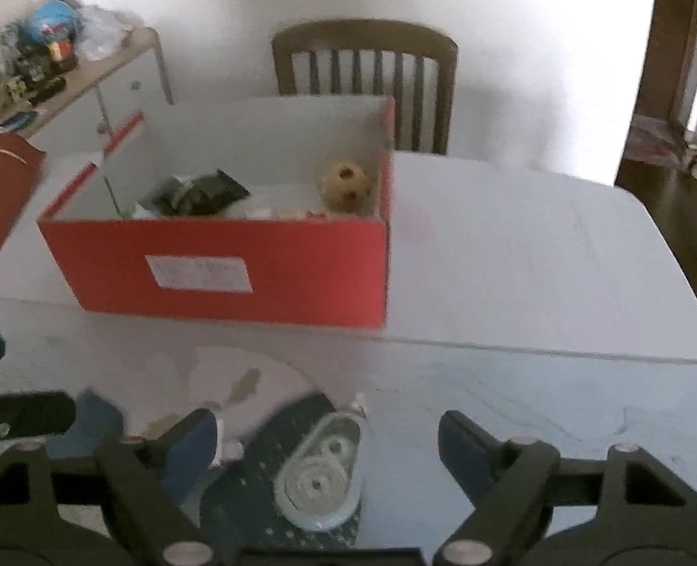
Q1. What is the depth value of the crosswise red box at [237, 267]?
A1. 33.0 cm

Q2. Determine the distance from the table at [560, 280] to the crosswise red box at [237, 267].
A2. 28.3 cm

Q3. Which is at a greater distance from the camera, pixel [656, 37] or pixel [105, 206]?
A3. Pixel [656, 37]

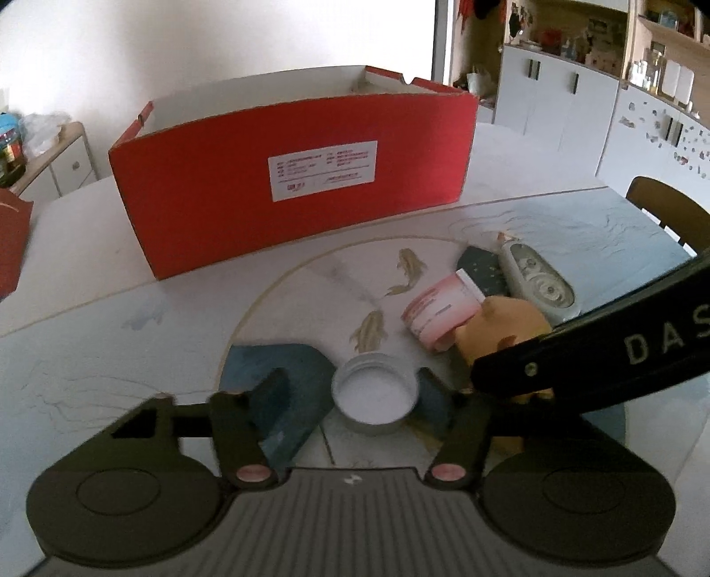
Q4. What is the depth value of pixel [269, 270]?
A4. 23.0 cm

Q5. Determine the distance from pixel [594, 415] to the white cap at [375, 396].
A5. 12.9 cm

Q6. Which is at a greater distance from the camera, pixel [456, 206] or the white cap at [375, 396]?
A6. Pixel [456, 206]

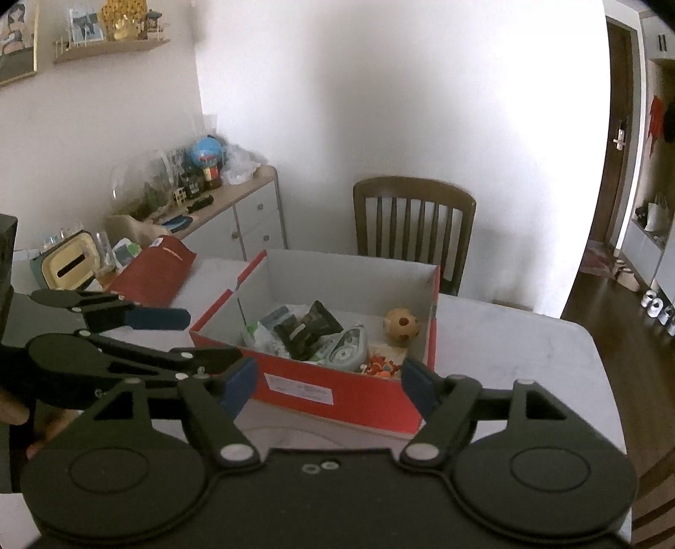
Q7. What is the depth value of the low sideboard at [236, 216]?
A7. 103.1 cm

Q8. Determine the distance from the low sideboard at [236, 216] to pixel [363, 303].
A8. 70.3 cm

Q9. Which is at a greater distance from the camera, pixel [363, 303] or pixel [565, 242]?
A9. Pixel [565, 242]

